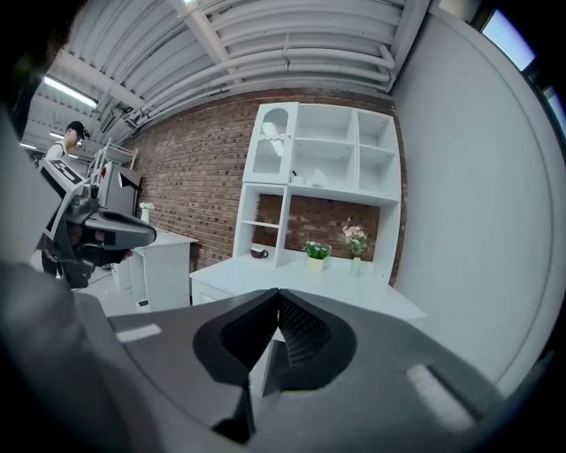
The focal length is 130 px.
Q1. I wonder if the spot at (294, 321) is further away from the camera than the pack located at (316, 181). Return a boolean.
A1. false

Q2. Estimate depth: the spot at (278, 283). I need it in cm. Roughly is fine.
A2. 58 cm from the camera.

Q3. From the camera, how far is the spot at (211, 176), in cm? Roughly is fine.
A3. Approximately 124 cm.

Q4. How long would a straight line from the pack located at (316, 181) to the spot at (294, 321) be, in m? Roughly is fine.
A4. Best guess: 0.74 m.

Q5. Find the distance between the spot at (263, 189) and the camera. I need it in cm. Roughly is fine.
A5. The depth is 92 cm.

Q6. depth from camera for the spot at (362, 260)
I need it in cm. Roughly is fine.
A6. I'd estimate 97 cm.

